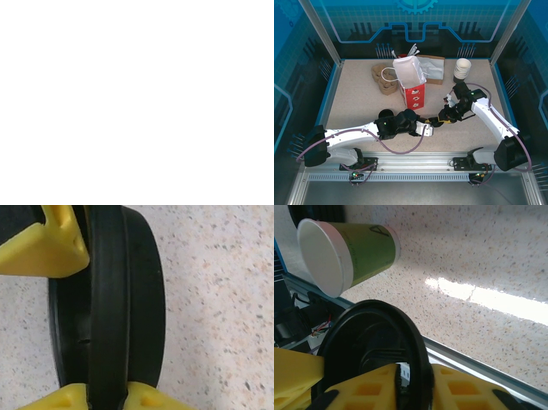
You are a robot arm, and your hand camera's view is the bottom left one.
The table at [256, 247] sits 10.1 in from the camera.
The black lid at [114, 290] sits 3.2 in from the camera.
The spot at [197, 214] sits 11.4 in from the camera.
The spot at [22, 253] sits 4.0 in from the camera.
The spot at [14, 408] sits 13.8 in from the camera.
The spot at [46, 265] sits 4.4 in from the camera.
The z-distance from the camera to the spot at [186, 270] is 11.1 in.
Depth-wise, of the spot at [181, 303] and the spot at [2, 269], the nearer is the spot at [2, 269].
